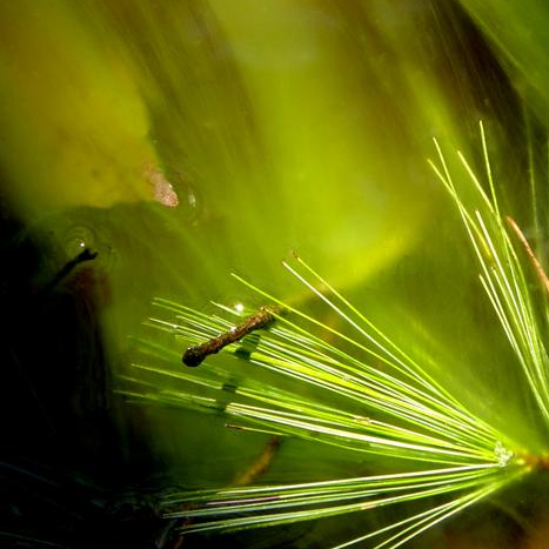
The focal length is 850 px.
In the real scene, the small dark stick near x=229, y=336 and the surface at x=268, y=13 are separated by 9.8 cm, point to point.
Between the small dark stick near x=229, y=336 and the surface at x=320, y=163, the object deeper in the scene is the surface at x=320, y=163.
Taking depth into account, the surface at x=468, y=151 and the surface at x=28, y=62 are 12.7 cm apart.
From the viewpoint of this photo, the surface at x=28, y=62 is 24.3 cm away.
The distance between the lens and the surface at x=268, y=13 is 24.3 cm.
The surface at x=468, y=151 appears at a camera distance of 23.6 cm.
